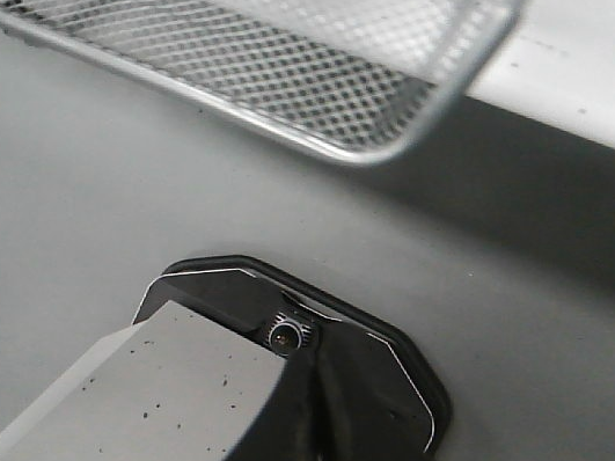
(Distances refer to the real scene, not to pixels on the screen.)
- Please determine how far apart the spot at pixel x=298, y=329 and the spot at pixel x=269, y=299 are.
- 10.8 cm.
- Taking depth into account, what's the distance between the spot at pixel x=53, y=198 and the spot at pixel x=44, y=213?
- 3.7 cm.
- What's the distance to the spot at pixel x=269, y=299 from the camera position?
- 91.9 cm.
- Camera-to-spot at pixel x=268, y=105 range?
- 17.7 cm.
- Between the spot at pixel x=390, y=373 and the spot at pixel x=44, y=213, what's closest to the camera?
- The spot at pixel x=390, y=373.
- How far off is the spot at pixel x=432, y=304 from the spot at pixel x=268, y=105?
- 84.0 cm.
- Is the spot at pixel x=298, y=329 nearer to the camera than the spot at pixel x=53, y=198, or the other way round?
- The spot at pixel x=298, y=329.
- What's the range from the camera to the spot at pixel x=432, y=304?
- 97.0 cm.
